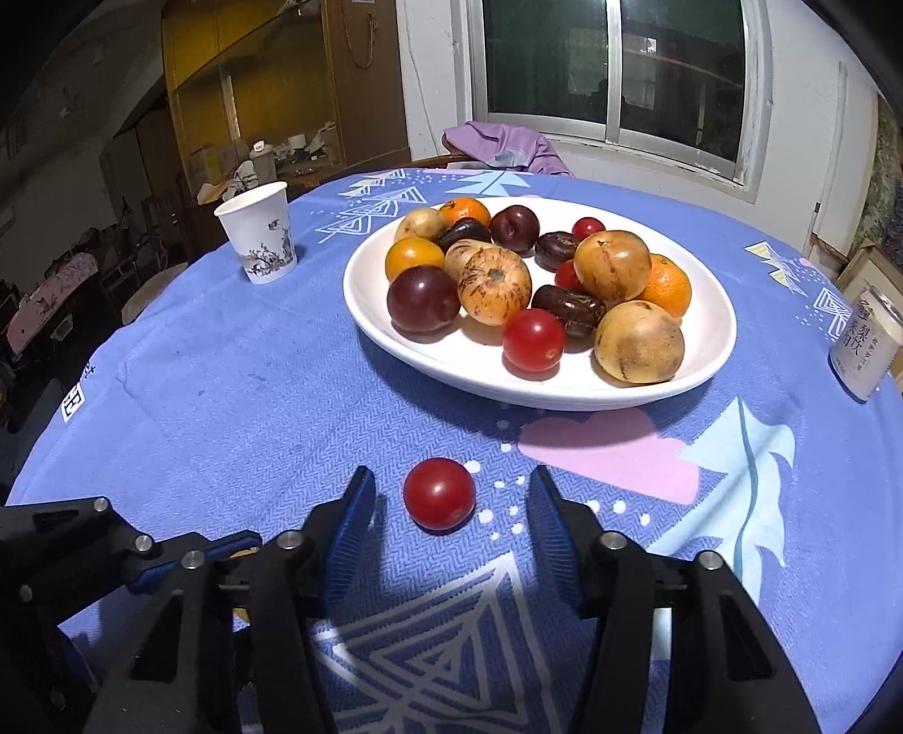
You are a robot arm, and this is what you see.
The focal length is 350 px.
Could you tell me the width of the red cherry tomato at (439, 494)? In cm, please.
2.7 centimetres
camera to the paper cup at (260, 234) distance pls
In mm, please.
250 millimetres
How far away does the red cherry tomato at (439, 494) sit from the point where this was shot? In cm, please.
11.7 centimetres
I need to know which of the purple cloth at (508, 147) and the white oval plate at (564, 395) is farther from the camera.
The purple cloth
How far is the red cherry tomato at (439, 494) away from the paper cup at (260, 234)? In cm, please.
27.1 centimetres
